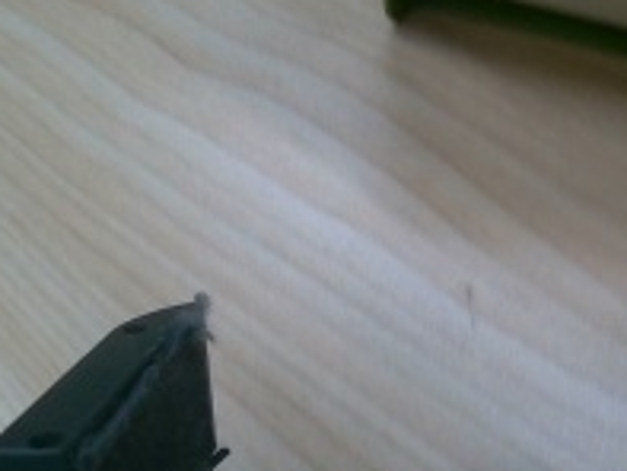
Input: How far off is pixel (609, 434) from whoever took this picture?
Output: approximately 12.2 centimetres
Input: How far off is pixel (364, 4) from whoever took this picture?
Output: approximately 19.8 centimetres
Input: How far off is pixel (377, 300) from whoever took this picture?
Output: approximately 14.3 centimetres
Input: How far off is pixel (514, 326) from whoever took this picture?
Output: approximately 13.7 centimetres
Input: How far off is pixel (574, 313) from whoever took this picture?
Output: approximately 13.7 centimetres
